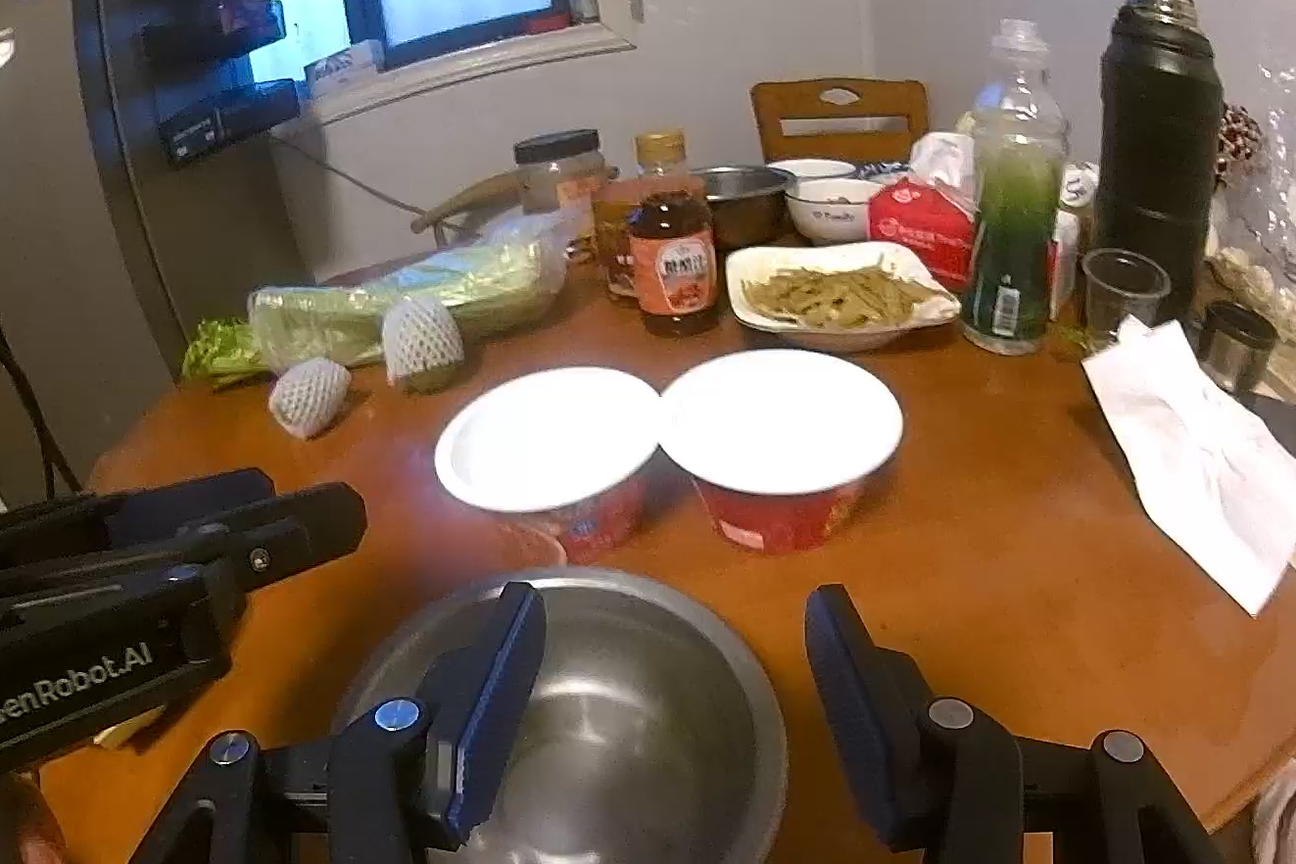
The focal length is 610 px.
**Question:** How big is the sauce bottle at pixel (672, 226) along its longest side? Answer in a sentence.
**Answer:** The longest visible dimension of the sauce bottle at pixel (672, 226) is 11.4 centimetres.

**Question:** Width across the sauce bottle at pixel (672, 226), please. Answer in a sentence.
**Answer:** The sauce bottle at pixel (672, 226) is roughly 5.8 centimetres across.

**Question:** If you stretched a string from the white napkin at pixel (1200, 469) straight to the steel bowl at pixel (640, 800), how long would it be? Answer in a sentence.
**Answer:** Between the white napkin at pixel (1200, 469) and the steel bowl at pixel (640, 800), the distance is 32.0 centimetres.

